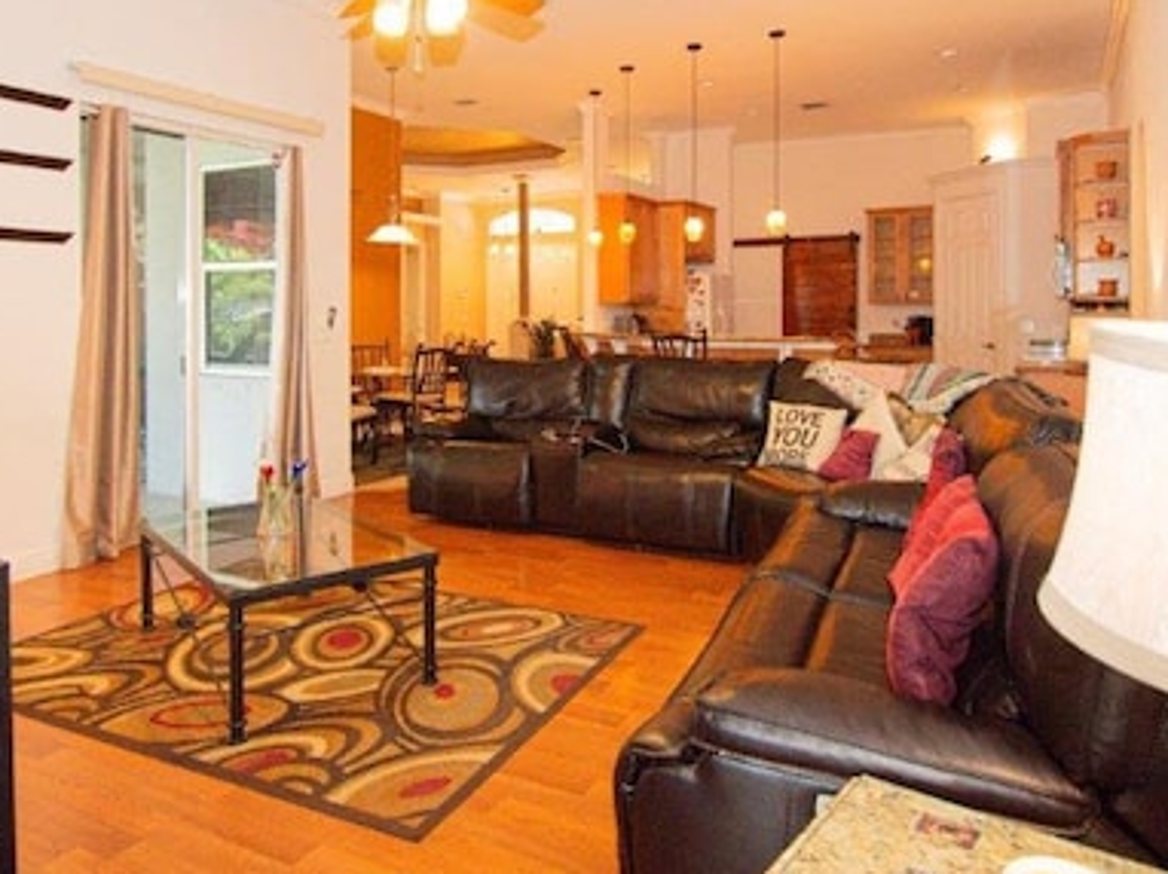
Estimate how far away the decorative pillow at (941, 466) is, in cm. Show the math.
Opposite edges: (947, 424), (927, 502)
Real size ≈ 26.8 cm
Size in pixels = √((947 − 927)² + (502 − 424)²) = 81 px
Focal length ≈ 910 px
Distance = focal length × real size ÷ size in pixels = 910 × 26.8 ÷ 81 = 301.1 cm
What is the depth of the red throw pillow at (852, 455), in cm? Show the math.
Opposite edges: (819, 467), (873, 467)
Real size ≈ 24.9 cm
Size in pixels = 873 − 819 = 54 px
Distance = focal length × real size ÷ size in pixels = 910 × 24.9 ÷ 54 = 419.6 cm
